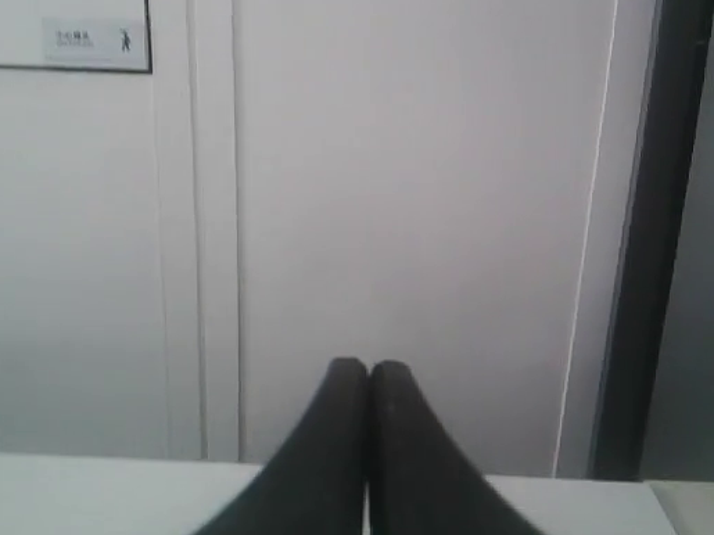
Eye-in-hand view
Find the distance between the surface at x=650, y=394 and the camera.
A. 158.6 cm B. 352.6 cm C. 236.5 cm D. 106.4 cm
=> D
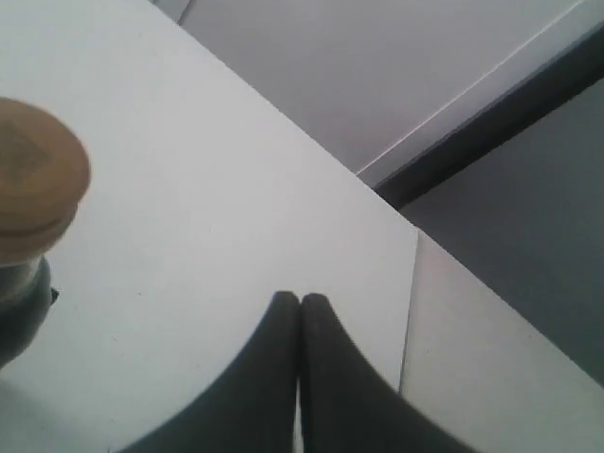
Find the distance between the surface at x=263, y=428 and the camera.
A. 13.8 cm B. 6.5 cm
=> B
